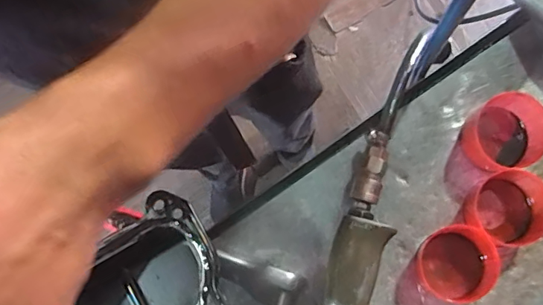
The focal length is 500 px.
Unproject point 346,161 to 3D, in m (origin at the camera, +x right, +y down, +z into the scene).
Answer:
(0.071, 0.009, 0.459)

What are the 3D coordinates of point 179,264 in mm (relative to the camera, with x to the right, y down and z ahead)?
(-80, 101, 450)

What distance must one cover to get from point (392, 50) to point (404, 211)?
979 millimetres

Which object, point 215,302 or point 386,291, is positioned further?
point 386,291

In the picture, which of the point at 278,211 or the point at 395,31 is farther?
the point at 395,31

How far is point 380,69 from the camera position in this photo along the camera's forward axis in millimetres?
1350

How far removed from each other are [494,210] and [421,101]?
0.125m

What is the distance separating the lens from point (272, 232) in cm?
46.5

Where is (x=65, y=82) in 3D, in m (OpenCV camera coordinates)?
(-0.088, -0.030, 0.236)

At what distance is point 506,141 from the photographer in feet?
1.483

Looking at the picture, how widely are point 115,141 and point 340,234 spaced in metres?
0.227

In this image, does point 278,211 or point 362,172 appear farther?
point 278,211

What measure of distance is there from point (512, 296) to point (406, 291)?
0.326 feet

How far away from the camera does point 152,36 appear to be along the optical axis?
247 millimetres

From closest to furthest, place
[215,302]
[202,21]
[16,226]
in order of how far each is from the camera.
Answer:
[16,226], [202,21], [215,302]

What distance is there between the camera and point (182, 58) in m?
0.247

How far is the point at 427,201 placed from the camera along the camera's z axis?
1.484 ft

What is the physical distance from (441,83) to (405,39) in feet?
3.109

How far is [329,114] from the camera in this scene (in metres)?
1.373

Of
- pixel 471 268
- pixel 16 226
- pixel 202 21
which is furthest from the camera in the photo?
pixel 471 268

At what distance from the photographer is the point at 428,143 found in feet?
1.494

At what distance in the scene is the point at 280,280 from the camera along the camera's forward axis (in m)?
0.434

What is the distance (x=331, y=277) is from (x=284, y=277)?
49 mm
